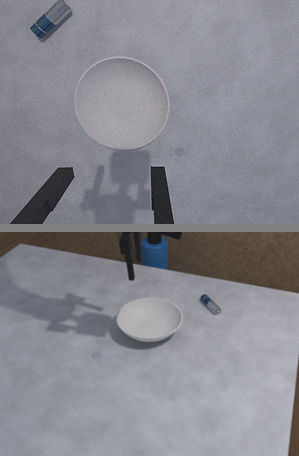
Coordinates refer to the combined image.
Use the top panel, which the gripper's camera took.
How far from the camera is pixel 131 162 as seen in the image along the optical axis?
0.321 meters

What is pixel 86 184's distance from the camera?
0.339 meters

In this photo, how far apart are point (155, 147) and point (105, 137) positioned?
10.5cm

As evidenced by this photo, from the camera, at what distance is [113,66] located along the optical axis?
0.250 meters

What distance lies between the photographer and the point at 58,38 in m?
0.262

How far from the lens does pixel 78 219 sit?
0.366 meters

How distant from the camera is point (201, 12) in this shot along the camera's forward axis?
24.6 centimetres

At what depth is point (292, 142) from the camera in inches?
11.79

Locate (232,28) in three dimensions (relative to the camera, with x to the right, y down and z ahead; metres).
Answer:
(0.139, -0.140, 0.251)

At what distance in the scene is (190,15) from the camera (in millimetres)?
248

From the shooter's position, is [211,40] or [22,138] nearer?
[211,40]

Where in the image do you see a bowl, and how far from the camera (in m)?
[121,103], 0.284 m

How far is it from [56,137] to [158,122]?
0.216 meters

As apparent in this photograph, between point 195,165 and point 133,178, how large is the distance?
0.139m

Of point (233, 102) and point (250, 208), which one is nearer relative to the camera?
point (233, 102)

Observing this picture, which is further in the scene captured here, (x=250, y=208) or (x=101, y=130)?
(x=250, y=208)

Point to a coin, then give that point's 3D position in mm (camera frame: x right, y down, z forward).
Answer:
[180,151], at (64, 83, 309)

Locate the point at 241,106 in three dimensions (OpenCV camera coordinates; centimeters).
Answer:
(17.5, -1.1, 28.4)

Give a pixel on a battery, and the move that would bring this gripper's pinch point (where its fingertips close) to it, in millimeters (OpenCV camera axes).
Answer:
(51, 18), offset (-127, -196, 117)

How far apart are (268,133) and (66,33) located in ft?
1.393
